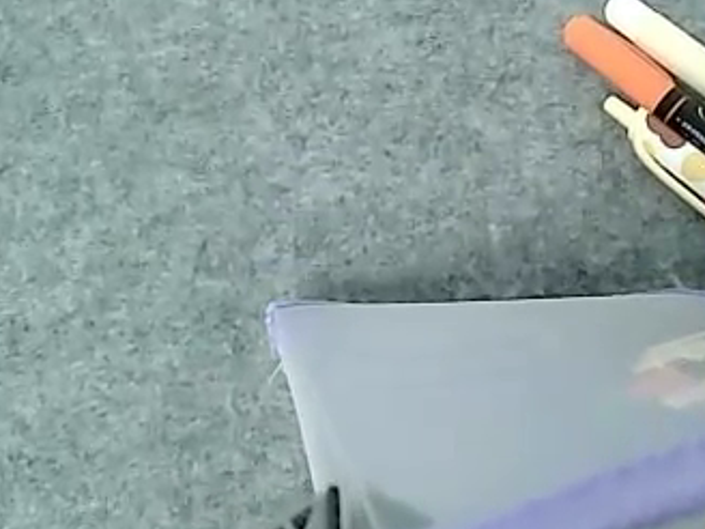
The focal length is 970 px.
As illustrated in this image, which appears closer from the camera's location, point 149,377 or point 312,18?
point 149,377

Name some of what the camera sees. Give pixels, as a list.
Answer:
- translucent purple pouch (598, 401)

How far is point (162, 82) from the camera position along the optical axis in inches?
13.47

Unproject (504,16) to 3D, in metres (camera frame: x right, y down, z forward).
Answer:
(0.051, -0.082, 0.330)

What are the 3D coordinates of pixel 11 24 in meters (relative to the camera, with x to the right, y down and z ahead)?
(-0.118, -0.082, 0.359)

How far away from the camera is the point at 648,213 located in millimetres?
302

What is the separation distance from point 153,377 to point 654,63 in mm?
187

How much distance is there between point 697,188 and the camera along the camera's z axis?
11.60 inches

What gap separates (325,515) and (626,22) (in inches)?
9.20

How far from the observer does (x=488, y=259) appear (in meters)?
0.306

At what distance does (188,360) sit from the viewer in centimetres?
31.2

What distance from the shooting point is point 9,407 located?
0.316 meters

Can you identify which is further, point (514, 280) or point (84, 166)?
point (84, 166)

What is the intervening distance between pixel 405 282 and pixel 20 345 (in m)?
0.126

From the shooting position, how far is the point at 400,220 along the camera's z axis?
31.4 cm

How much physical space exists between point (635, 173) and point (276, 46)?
0.128m

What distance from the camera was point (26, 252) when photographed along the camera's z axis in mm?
332
